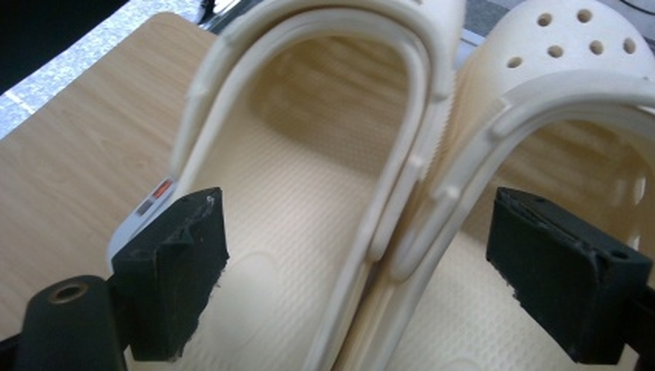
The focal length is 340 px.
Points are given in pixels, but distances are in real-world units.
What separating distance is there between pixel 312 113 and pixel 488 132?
0.351 ft

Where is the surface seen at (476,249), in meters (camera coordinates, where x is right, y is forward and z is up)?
(0.067, 0.149, -0.028)

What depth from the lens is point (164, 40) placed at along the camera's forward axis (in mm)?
465

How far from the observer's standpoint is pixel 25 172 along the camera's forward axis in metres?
0.383

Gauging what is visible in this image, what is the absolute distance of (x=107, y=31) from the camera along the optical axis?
1.238 metres

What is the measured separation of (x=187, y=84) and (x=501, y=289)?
0.428 m

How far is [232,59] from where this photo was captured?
4.63 inches

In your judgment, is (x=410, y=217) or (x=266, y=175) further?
(x=266, y=175)

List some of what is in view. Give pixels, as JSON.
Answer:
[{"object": "red label", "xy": [162, 189]}]

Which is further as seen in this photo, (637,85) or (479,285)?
(479,285)

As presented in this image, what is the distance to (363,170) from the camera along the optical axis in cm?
16.9

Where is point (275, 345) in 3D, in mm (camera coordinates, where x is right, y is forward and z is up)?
(-20, 134, -64)

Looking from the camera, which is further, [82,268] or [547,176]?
[82,268]

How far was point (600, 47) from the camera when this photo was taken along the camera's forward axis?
0.154 meters

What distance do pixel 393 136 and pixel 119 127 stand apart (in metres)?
0.371

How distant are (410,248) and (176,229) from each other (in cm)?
7.5

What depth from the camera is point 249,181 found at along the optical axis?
162 mm

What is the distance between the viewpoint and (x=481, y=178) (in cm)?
10.3
